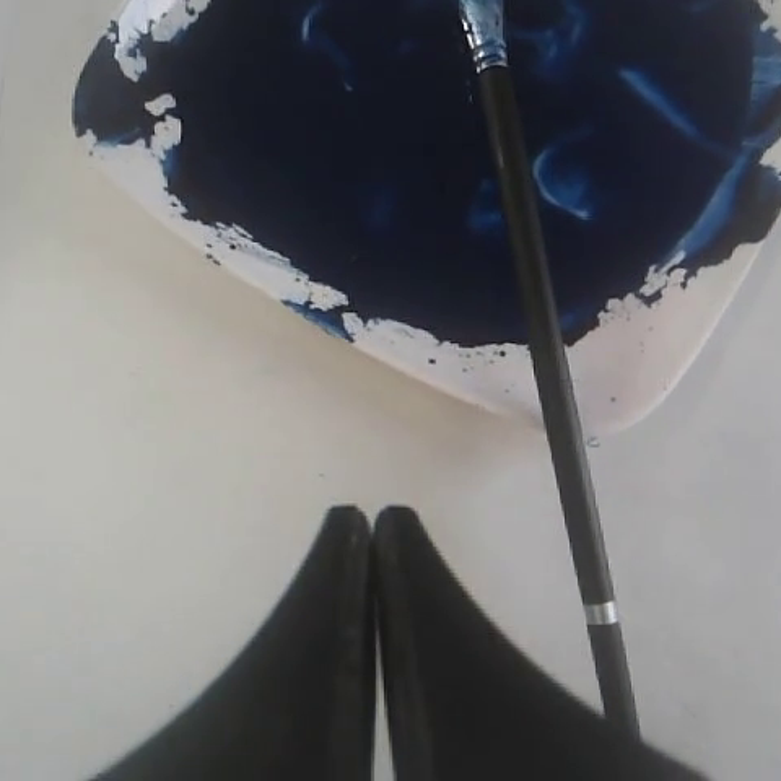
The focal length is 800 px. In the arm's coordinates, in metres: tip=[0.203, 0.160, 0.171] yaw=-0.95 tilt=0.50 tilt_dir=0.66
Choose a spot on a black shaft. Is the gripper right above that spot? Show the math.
Black shaft: pixel (497, 88)
Spot straight below the gripper: (360, 519)
Error right in the image ≈ 0.049 m
Error up in the image ≈ 0.161 m
Image right, in the arm's axes = (cos(yaw), sin(yaw)) = (cos(-0.95), sin(-0.95)) = (0.582, -0.813)
Image up, in the arm's axes = (-sin(yaw), cos(yaw)) = (0.813, 0.582)
Move = error right × image right + error up × image up = 0.049 × (0.582, -0.813) + 0.161 × (0.813, 0.582) = (0.159, 0.054) m
Goal = tip + move = (0.203, 0.160) + (0.159, 0.054) = (0.362, 0.214) m
Distance to move = √(0.159² + 0.054²) = 0.168 m
Lined up (within 0.02 m)? 0.168 ≥ 0.02, so no
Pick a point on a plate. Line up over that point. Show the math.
Plate: pixel (301, 137)
Spot straight below the gripper: (360, 519)
Error right in the image ≈ -0.025 m
Error up in the image ≈ 0.142 m
Image right, in the arm's axes = (cos(yaw), sin(yaw)) = (cos(-0.95), sin(-0.95)) = (0.582, -0.813)
Image up, in the arm's axes = (-sin(yaw), cos(yaw)) = (0.813, 0.582)
Move = error right × image right + error up × image up = -0.025 × (0.582, -0.813) + 0.142 × (0.813, 0.582) = (0.101, 0.103) m
Goal = tip + move = (0.203, 0.160) + (0.101, 0.103) = (0.304, 0.263) m
Distance to move = √(0.101² + 0.103²) = 0.144 m
Lined up before moving (within 0.02 m)? 0.144 ≥ 0.02, so no
